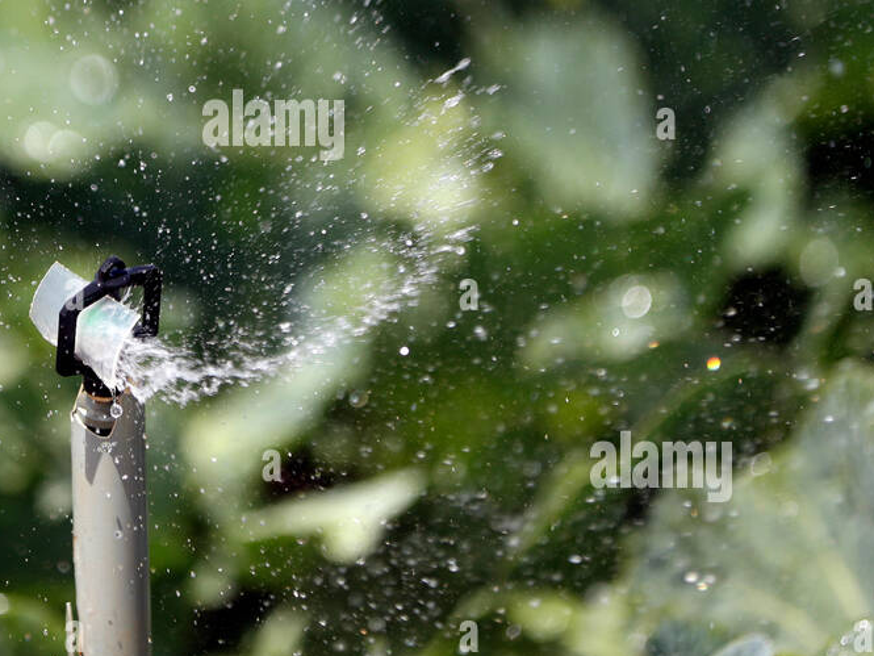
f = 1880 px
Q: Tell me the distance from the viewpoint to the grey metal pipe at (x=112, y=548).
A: Roughly 692 mm.
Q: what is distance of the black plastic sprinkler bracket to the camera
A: It's about 670 mm away.
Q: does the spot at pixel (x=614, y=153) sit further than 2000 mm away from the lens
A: no
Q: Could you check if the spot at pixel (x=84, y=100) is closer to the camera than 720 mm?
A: no
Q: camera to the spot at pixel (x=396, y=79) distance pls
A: 998 mm from the camera.
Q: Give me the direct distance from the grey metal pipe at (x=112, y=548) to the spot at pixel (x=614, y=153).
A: ~398 mm
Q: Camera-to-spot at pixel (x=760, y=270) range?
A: It's 949 mm away.
